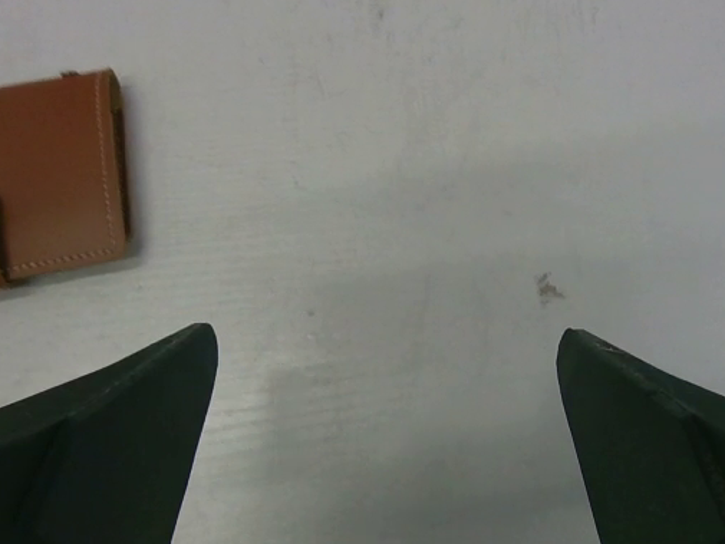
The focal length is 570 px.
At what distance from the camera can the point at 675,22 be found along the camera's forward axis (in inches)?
9.69

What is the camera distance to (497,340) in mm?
206

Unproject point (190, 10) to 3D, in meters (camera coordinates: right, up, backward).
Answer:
(-0.075, 0.114, -0.249)

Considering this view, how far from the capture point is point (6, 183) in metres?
0.212

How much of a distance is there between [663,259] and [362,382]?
12.7cm

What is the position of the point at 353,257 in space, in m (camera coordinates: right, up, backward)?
(-0.003, 0.005, -0.216)

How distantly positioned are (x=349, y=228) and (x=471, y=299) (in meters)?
0.054

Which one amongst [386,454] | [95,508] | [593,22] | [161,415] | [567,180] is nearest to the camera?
[95,508]

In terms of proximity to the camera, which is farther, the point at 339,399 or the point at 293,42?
the point at 293,42

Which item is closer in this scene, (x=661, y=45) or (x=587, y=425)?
(x=587, y=425)

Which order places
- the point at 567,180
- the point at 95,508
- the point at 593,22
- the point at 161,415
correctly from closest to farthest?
the point at 95,508 → the point at 161,415 → the point at 567,180 → the point at 593,22

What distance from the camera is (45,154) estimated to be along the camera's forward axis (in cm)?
21.4

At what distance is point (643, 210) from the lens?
0.722 feet

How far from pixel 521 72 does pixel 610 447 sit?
0.578 feet

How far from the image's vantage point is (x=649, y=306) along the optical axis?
0.685 feet

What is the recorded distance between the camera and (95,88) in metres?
0.222

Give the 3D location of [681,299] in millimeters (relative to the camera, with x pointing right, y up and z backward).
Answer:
(123, -11, -209)

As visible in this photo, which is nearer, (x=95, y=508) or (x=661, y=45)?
(x=95, y=508)

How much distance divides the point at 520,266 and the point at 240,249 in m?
0.107

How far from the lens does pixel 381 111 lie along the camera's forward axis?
0.234 m

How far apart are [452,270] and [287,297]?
0.063m

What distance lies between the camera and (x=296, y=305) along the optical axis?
21.1 cm

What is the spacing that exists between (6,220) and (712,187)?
27.2 cm
